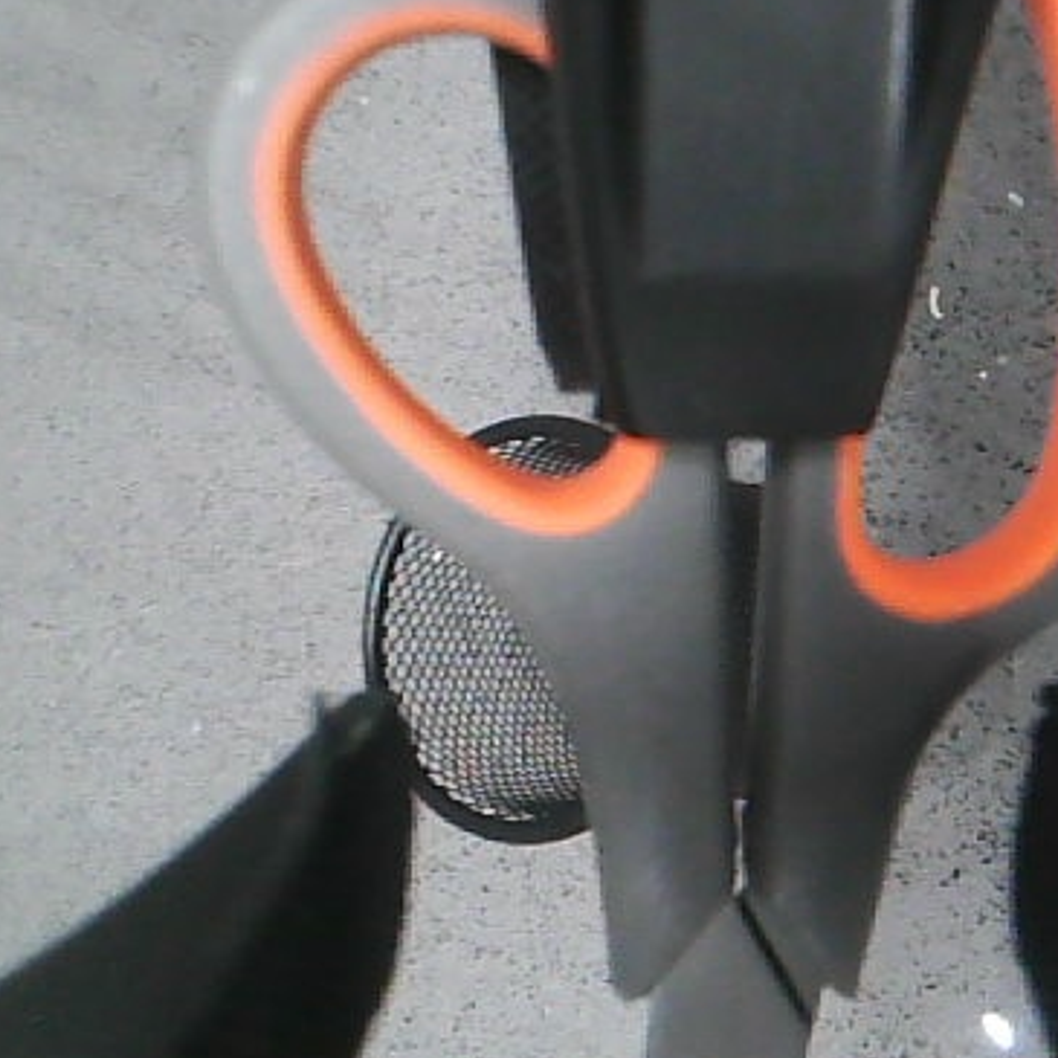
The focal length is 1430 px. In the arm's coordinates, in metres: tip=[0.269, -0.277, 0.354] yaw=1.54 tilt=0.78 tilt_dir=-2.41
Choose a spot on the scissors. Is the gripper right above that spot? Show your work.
Scissors: at (720, 630)
Spot straight below the gripper: (802, 789)
Error right in the image: about -0.002 m
Error up in the image: about 0.013 m
Image right, in the arm's axes = (cos(yaw), sin(yaw)) = (cos(1.54), sin(1.54)) = (0.031, 1.000)
Image up, in the arm's axes = (-sin(yaw), cos(yaw)) = (-1.000, 0.031)
Move = error right * image right + error up * image up = -0.002 * (0.031, 1.000) + 0.013 * (-1.000, 0.031) = (-0.013, -0.002) m
Target = tip + move = (0.269, -0.277) + (-0.013, -0.002) = (0.256, -0.279) m
Distance to move = sqrt((-0.013)^2 + (-0.002)^2) = 0.013 m
Lined up (within 0.02 m)? 0.013 < 0.02, so yes
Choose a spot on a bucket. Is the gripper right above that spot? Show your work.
Bucket: at (473, 685)
Spot straight below the gripper: (802, 789)
Error right in the image: about -0.167 m
Error up in the image: about 0.001 m
Image right, in the arm's axes = (cos(yaw), sin(yaw)) = (cos(1.54), sin(1.54)) = (0.031, 1.000)
Image up, in the arm's axes = (-sin(yaw), cos(yaw)) = (-1.000, 0.031)
Move = error right * image right + error up * image up = -0.167 * (0.031, 1.000) + 0.001 * (-1.000, 0.031) = (-0.006, -0.167) m
Target = tip + move = (0.269, -0.277) + (-0.006, -0.167) = (0.263, -0.444) m
Distance to move = sqrt((-0.006)^2 + (-0.167)^2) = 0.167 m
Lined up (within 0.02 m)? 0.167 >= 0.02, so no
